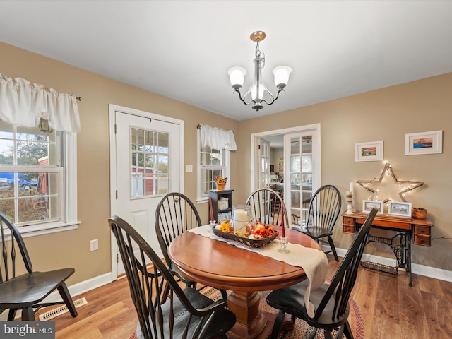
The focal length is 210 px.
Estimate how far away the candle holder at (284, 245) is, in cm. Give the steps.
Edge pixels: (284, 237), (284, 253)
Actual size ~ 10.5 cm
Size in pixels = 253 - 237 = 16 px
Depth = focal length * actual size / size in pixels = 210 * 10.5 / 16 = 137.8 cm
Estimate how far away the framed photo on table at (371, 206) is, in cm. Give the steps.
Edge pixels: (362, 206), (383, 207)
Actual size ~ 27.4 cm
Size in pixels = sqrt((383 - 362)**2 + (207 - 206)**2) = 21 px
Depth = focal length * actual size / size in pixels = 210 * 27.4 / 21 = 274.0 cm
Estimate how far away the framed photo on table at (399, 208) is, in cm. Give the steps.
Edge pixels: (387, 207), (411, 210)
Actual size ~ 28.5 cm
Size in pixels = sqrt((411 - 387)**2 + (210 - 207)**2) = 24 px
Depth = focal length * actual size / size in pixels = 210 * 28.5 / 24 = 249.4 cm
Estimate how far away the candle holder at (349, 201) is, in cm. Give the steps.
Edge pixels: (349, 191), (349, 213)
Actual size ~ 30.5 cm
Size in pixels = 213 - 191 = 22 px
Depth = focal length * actual size / size in pixels = 210 * 30.5 / 22 = 291.1 cm
